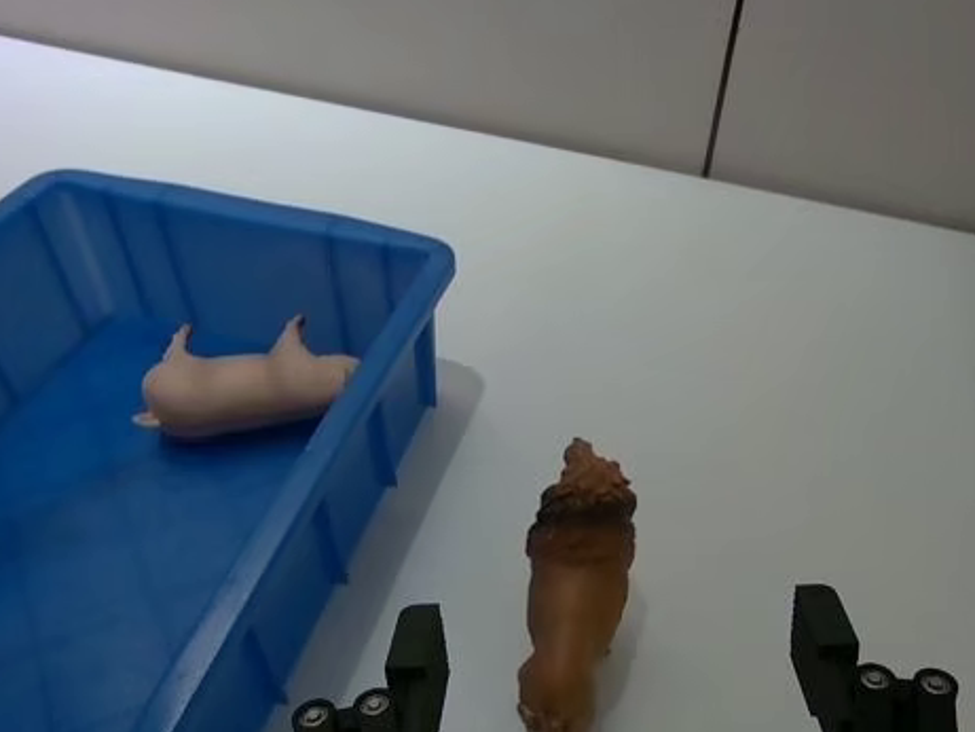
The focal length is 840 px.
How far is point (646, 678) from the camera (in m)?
0.29
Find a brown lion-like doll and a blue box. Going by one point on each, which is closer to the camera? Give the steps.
Brown lion-like doll: pixel (574, 608), depth ≈ 24.1 cm
Blue box: pixel (49, 620), depth ≈ 28.1 cm
Depths: 24.1 < 28.1
Answer: brown lion-like doll
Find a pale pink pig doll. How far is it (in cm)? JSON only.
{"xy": [246, 392], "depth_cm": 33.0}
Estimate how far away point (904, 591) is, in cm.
31.9
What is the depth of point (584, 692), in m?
0.23
